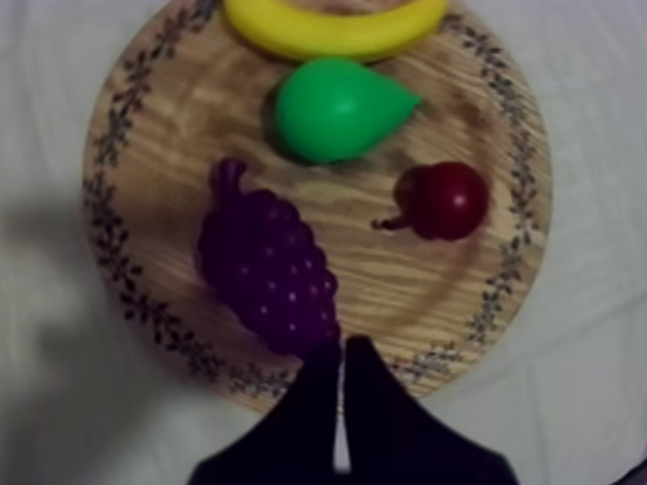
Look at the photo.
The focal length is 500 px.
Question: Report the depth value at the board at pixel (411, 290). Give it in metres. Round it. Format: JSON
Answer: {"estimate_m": 0.34}

